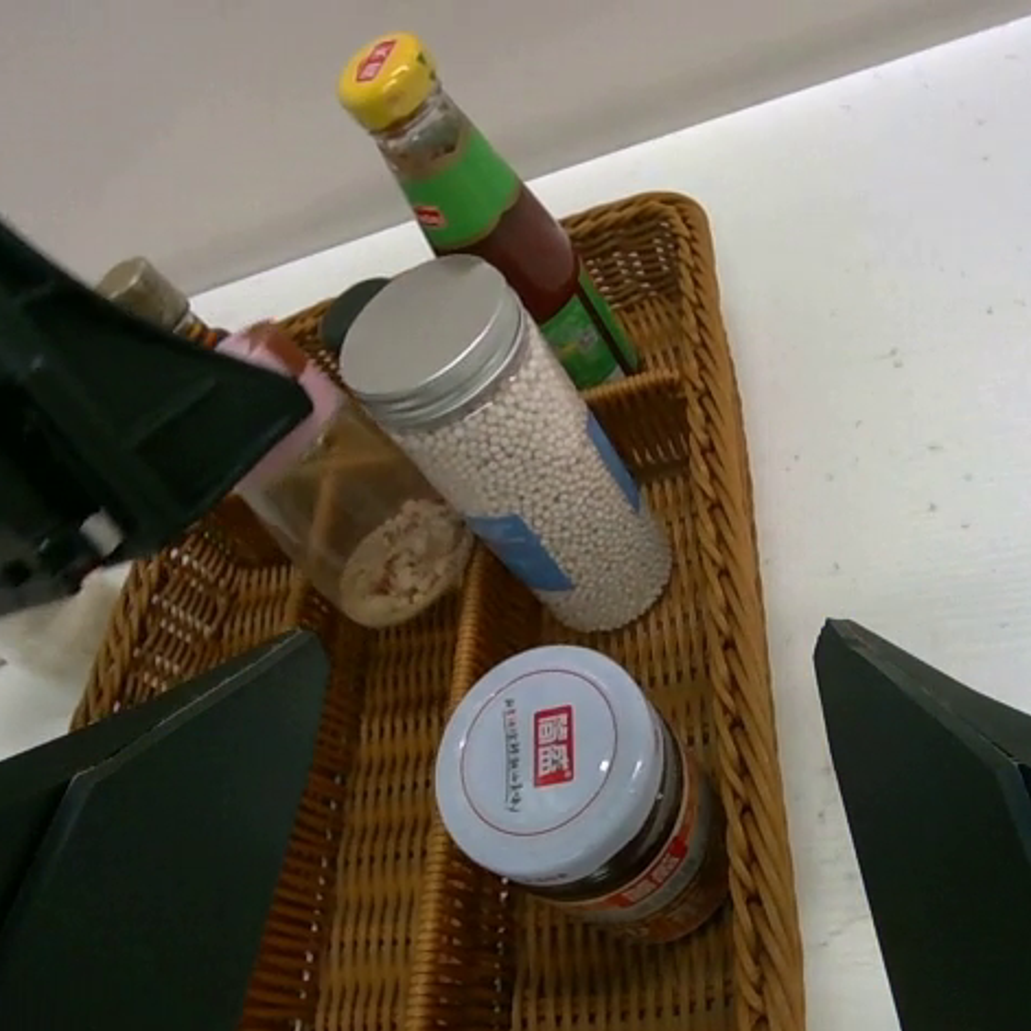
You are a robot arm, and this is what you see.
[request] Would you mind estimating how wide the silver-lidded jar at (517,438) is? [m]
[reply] about 0.056 m
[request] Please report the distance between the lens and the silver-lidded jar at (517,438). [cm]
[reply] about 26.4 cm
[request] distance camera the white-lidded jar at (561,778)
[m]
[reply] about 0.215 m
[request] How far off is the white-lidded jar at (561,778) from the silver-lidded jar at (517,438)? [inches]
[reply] about 4.1 in
